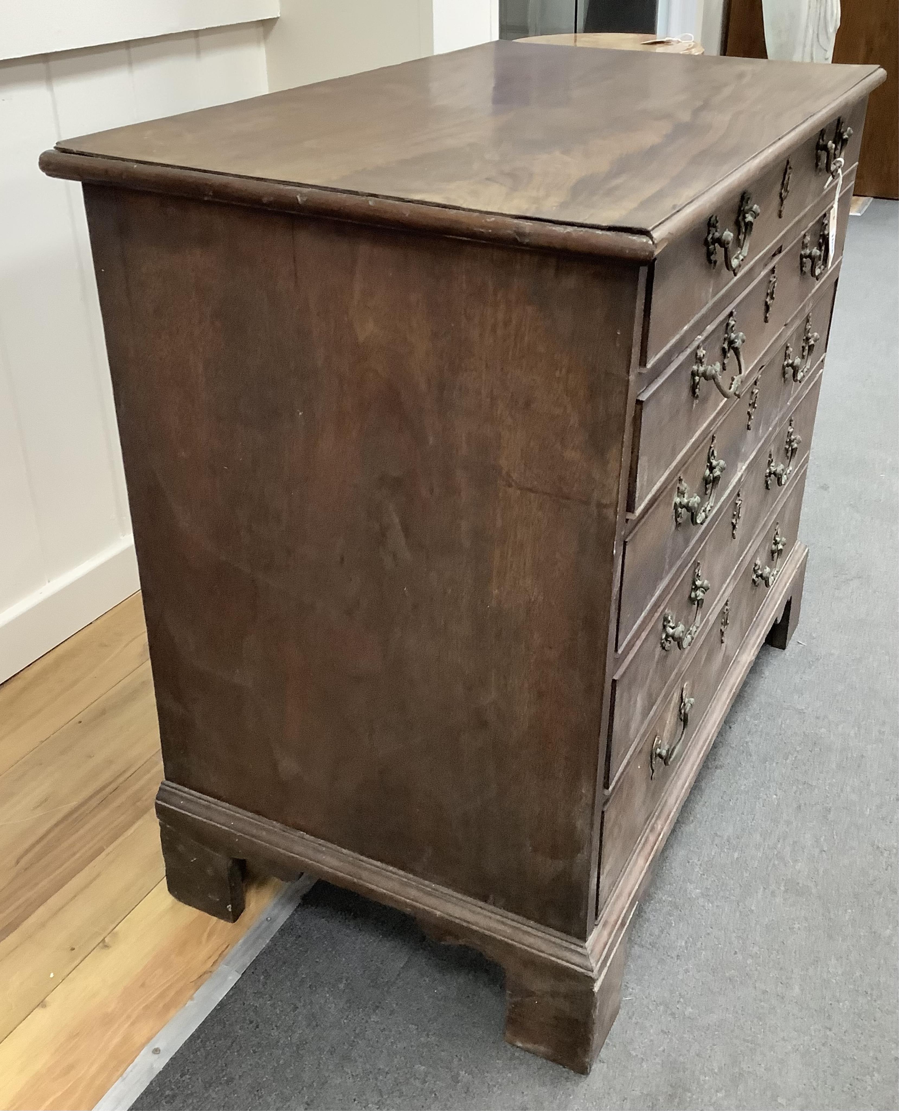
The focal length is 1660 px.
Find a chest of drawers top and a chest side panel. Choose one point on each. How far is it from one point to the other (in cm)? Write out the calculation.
Chest of drawers top: pixel (498, 141), depth ≈ 160.7 cm
Chest side panel: pixel (374, 531), depth ≈ 160.0 cm
Difference across the image ≈ 39.5 cm
Depth difference = 160.7 − 160.0 = 0.7 cm
Total distance = √(difference across the image² + depth difference²) = √(39.5² + 0.7²) = 39.5 cm
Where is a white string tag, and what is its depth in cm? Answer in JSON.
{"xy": [834, 213], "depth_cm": 206.2}
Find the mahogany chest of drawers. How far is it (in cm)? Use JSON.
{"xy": [468, 470], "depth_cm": 152.3}
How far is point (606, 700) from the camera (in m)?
1.582
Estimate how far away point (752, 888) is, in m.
1.989
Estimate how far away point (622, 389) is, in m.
1.429
